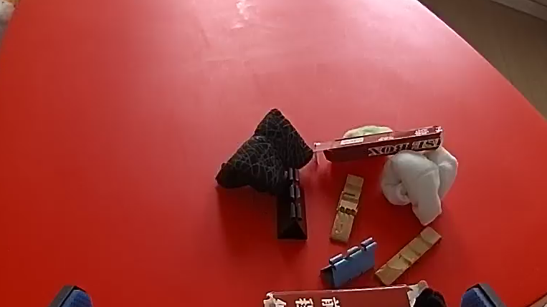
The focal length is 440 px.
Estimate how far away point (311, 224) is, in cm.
28.4
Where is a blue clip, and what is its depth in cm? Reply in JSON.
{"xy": [345, 267], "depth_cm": 24.7}
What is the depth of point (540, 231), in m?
0.29
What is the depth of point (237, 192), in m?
0.30
